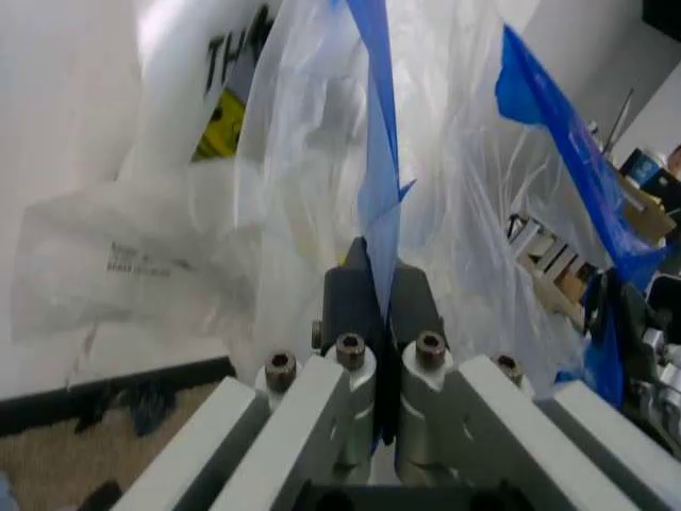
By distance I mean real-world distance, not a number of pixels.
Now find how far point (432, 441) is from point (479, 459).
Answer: 0.6 inches.
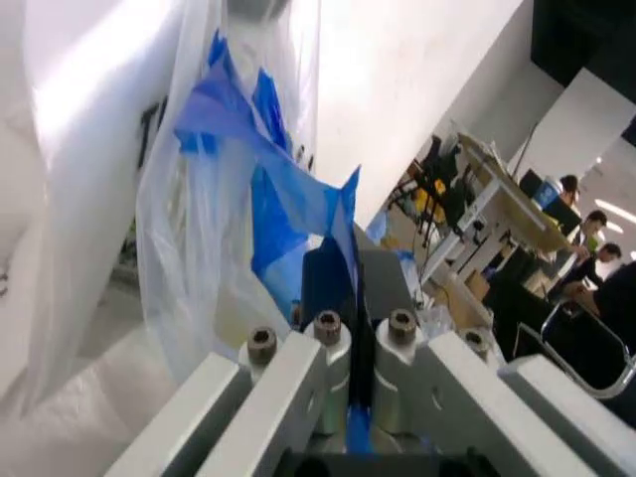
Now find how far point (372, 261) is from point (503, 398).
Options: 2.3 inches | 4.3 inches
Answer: 2.3 inches
